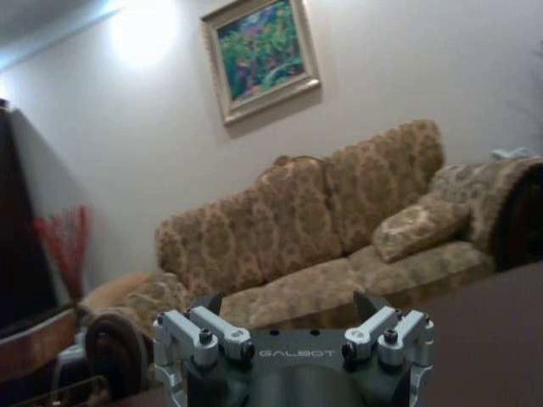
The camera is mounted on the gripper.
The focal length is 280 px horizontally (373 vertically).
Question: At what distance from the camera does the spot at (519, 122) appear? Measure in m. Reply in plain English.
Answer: The photo places the spot at (519, 122) at a depth of 2.00 m.

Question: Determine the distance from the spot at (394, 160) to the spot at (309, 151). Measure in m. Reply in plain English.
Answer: distance from the spot at (394, 160) to the spot at (309, 151) is roughly 0.65 m

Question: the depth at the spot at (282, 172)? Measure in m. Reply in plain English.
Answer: The z-distance from the camera to the spot at (282, 172) is 1.95 m.

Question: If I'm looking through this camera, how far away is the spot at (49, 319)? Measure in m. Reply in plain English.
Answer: The spot at (49, 319) has a depth from the camera of 1.69 m.

